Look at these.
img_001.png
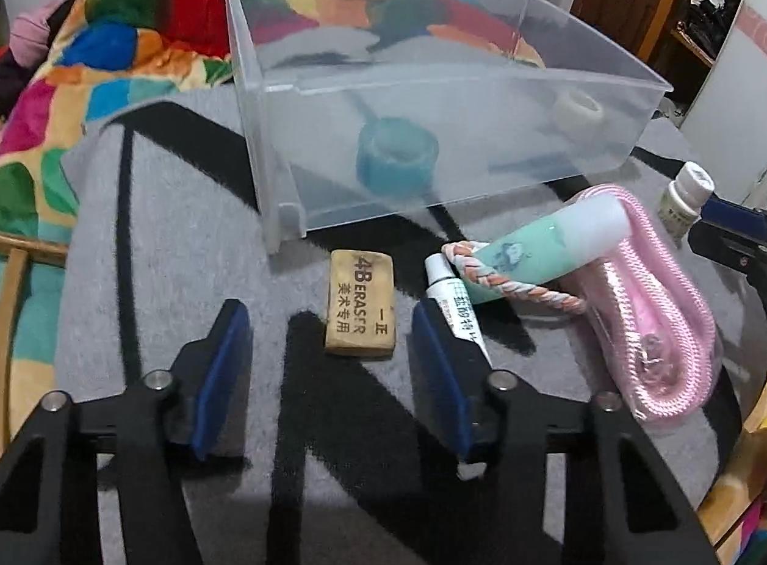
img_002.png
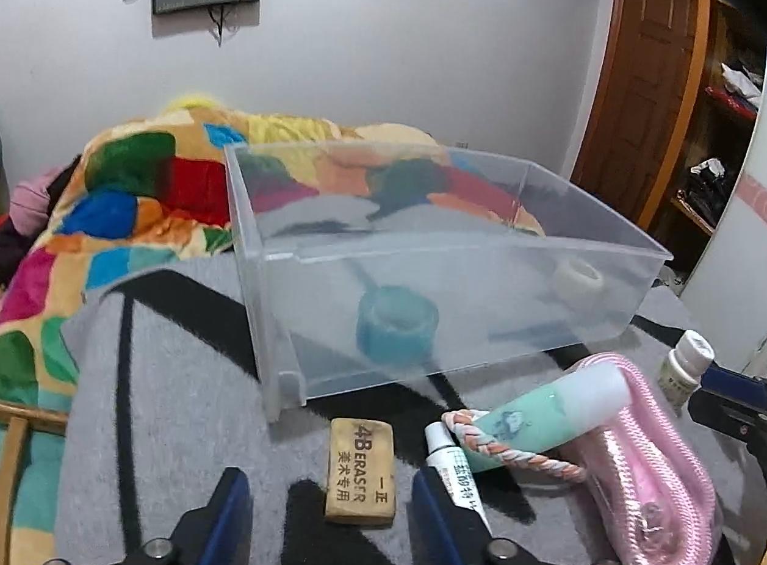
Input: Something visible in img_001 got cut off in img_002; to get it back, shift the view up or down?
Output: Down.
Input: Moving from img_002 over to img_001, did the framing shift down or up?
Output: Down.
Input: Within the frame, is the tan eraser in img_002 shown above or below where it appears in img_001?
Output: Below.
